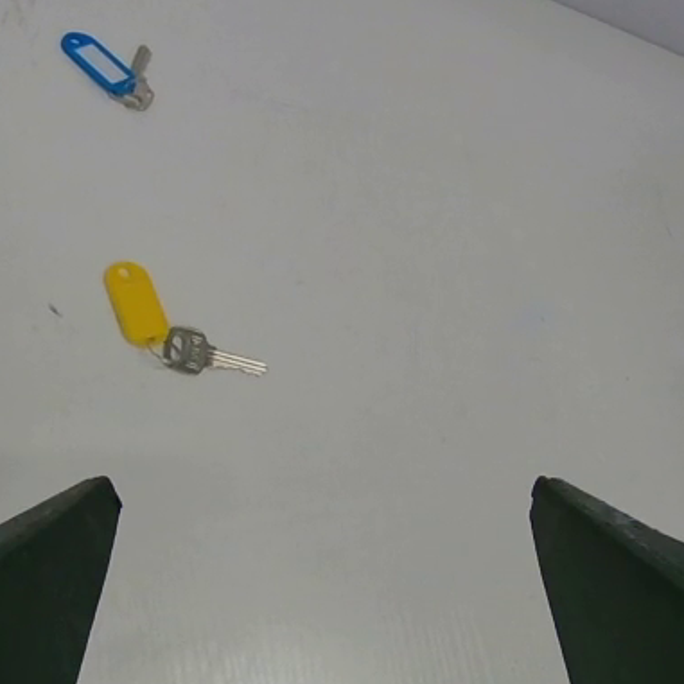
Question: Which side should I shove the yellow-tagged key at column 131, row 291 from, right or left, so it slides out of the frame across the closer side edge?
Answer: Right.

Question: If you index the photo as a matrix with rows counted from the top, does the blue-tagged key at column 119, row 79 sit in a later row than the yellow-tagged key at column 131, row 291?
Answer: No.

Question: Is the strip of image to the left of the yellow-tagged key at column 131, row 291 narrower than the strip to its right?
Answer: Yes.

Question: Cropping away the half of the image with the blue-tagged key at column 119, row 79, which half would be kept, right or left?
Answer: Right.

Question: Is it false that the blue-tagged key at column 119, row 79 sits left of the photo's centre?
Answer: No.

